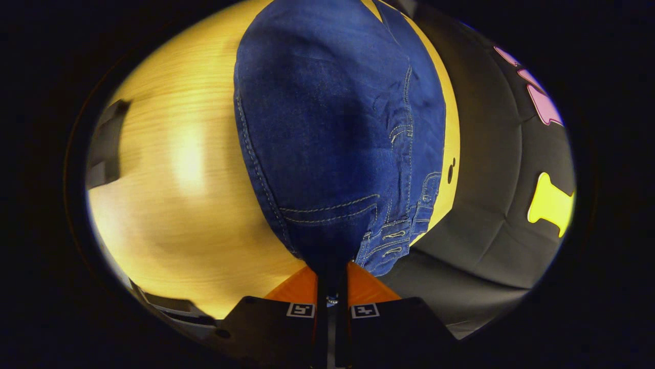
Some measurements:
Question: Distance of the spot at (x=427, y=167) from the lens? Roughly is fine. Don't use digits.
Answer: twenty-three centimetres

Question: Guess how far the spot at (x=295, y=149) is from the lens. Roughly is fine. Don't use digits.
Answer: nine centimetres

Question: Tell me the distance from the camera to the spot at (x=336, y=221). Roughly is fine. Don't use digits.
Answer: eleven centimetres

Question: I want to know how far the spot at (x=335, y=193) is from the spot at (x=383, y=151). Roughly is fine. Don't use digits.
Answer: six centimetres

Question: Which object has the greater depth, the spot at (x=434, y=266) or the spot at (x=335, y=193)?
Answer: the spot at (x=434, y=266)

